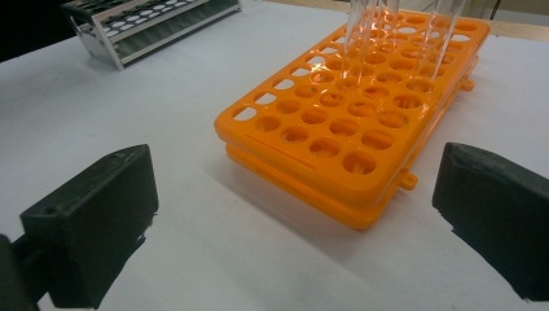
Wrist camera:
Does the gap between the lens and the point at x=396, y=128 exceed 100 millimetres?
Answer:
Yep.
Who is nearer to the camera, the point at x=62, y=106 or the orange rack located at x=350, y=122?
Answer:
The orange rack located at x=350, y=122.
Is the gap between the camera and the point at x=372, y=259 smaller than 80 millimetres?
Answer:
Nope.
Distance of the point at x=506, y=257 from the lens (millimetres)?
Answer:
About 66 millimetres.
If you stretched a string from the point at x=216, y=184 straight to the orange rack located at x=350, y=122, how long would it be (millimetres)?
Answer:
About 112 millimetres.
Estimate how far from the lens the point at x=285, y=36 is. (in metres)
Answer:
About 0.406 metres.
